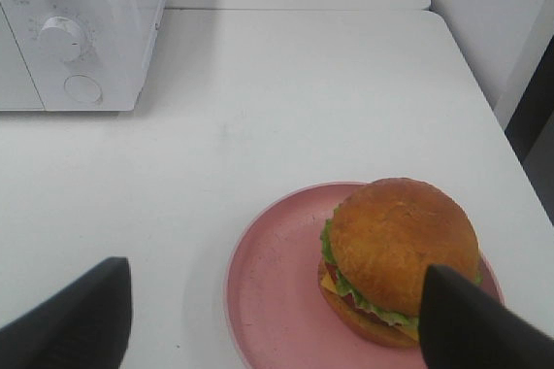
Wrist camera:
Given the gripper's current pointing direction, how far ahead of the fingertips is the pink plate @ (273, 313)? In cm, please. 20.8
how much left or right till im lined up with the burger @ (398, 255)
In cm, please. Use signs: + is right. +7.7
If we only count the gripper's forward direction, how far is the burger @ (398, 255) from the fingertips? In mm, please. 165
